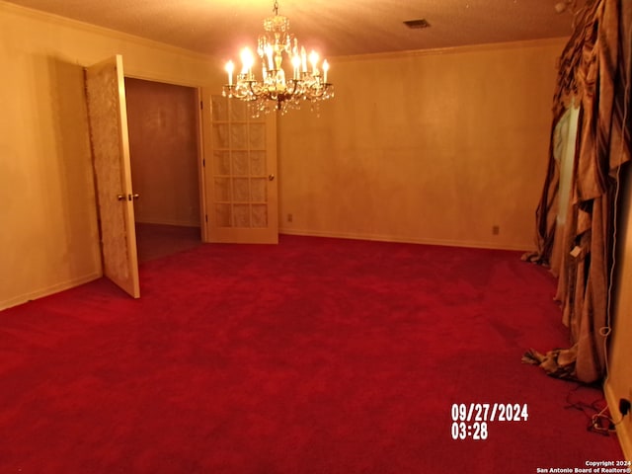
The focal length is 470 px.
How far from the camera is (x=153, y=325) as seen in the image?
3570 millimetres

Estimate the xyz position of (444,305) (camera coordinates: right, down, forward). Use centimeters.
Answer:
(110, 59, 398)

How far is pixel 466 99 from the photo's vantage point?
5.82m

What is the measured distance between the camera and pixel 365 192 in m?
6.51

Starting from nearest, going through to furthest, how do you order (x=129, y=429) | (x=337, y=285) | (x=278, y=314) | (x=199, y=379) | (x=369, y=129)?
(x=129, y=429) → (x=199, y=379) → (x=278, y=314) → (x=337, y=285) → (x=369, y=129)

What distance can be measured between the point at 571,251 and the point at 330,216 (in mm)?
4024

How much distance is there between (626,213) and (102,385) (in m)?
3.00

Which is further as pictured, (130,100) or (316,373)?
(130,100)

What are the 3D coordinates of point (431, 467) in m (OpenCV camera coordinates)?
(0.51, 1.01, 2.05)

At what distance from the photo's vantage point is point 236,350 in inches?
124

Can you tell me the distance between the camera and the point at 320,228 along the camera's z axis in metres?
6.84

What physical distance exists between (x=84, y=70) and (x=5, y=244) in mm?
1794

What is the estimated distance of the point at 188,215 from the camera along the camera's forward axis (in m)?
7.65

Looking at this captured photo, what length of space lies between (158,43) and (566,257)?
4690 millimetres

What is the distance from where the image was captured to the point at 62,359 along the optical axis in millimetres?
3018

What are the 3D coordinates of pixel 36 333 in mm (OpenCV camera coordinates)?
(-2064, 710, 3439)

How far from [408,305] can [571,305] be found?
127 cm

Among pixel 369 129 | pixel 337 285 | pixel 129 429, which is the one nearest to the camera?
pixel 129 429

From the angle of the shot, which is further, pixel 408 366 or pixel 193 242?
pixel 193 242

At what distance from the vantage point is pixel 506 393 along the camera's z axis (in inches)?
103

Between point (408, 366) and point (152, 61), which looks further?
point (152, 61)

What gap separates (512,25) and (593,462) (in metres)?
4.07

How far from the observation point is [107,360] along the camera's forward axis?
3.00m
